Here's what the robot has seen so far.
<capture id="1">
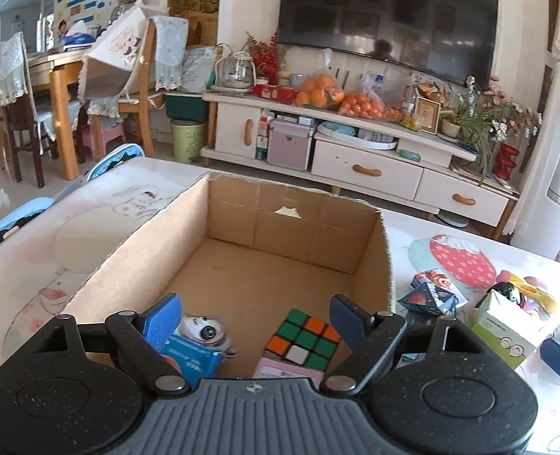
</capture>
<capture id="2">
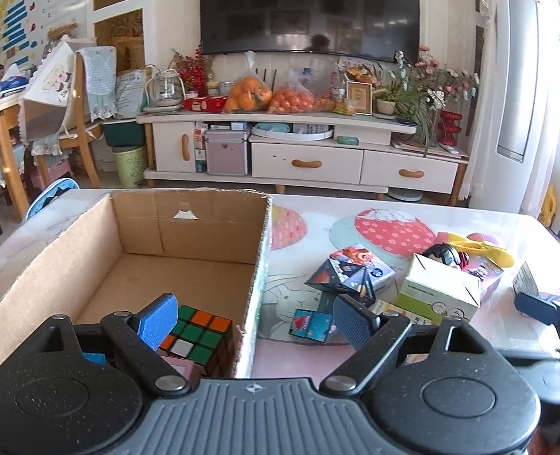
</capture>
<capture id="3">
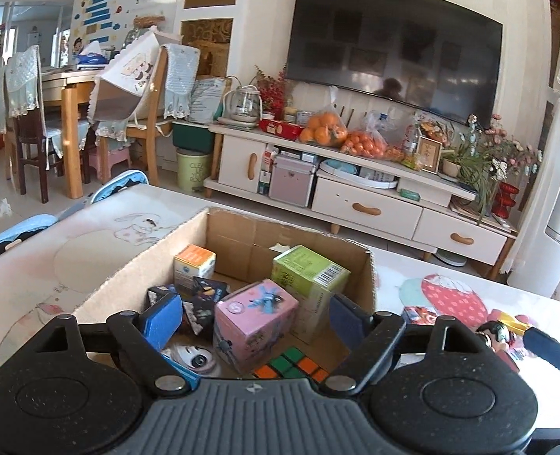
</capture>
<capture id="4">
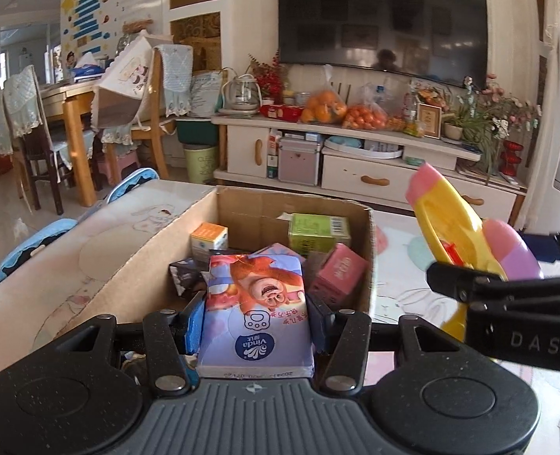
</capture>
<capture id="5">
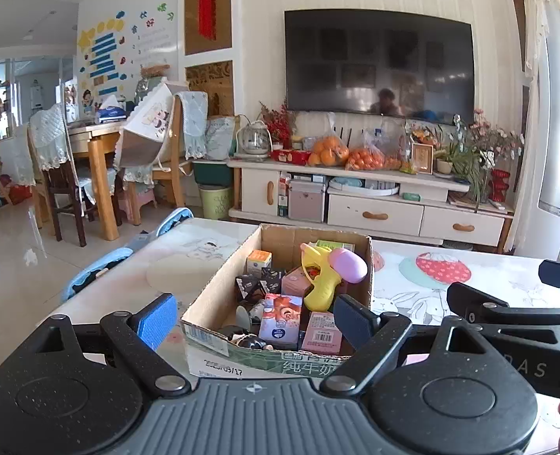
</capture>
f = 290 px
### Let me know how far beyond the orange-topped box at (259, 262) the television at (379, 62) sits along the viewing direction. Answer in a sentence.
The depth of the television at (379, 62) exceeds that of the orange-topped box at (259, 262) by 90.1 cm.

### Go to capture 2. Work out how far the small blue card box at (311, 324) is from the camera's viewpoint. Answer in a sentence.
Seen from the camera, the small blue card box at (311, 324) lies at a depth of 25.9 cm.

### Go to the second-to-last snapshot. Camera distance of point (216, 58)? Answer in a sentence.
Relative to the camera, point (216, 58) sits at a depth of 148.6 cm.

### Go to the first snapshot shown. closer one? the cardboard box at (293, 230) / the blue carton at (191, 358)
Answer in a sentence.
Of the cardboard box at (293, 230) and the blue carton at (191, 358), the shallower in depth is the blue carton.

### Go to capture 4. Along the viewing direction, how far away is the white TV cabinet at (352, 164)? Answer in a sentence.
Looking through the camera, the white TV cabinet at (352, 164) is about 132.3 cm away.

